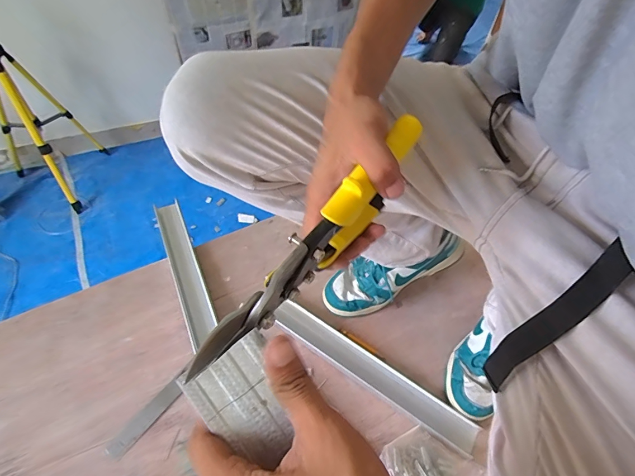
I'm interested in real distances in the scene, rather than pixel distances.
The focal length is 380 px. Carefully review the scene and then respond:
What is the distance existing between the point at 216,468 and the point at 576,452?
9.18 inches

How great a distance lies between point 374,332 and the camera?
68.5 centimetres

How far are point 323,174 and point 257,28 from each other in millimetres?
1576

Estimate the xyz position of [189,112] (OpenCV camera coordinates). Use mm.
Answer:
(-110, -108, 325)

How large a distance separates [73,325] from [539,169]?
2.370 ft

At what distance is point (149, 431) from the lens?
1.843 ft

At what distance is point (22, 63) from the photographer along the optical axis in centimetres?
138.9

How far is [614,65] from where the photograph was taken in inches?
8.58

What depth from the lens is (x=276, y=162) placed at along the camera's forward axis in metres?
0.36

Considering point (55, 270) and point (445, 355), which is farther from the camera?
point (55, 270)

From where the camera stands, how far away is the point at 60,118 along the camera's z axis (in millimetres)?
1617

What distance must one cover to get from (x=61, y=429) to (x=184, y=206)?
1.31m

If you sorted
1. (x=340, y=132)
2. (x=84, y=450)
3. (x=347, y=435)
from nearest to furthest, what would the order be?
(x=347, y=435)
(x=340, y=132)
(x=84, y=450)

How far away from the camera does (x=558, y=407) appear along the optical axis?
0.910 ft

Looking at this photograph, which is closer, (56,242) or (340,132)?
(340,132)

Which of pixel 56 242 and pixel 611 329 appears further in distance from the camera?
pixel 56 242

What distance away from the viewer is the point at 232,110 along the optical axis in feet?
1.07

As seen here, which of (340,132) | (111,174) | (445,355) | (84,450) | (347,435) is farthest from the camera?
(111,174)

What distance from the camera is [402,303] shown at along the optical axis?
726 mm

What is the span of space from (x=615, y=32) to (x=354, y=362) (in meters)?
0.55

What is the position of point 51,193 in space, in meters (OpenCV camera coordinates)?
(-1.242, -0.208, 1.772)

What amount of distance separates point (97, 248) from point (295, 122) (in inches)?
60.45

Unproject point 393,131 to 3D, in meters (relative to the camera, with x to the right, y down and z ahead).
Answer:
(0.059, -0.083, 0.292)
